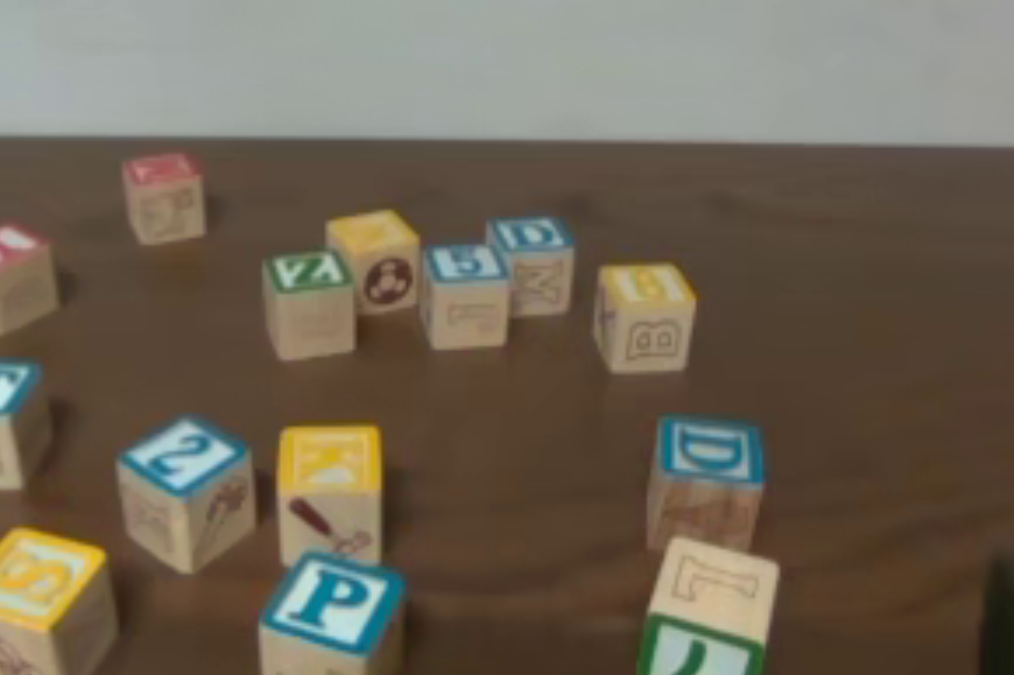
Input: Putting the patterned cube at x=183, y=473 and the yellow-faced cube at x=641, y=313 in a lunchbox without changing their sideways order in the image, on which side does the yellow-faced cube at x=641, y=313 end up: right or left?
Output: right
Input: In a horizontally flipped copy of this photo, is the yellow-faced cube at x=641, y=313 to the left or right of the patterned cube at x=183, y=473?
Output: left
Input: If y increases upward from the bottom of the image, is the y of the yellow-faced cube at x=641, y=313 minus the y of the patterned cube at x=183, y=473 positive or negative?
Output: positive
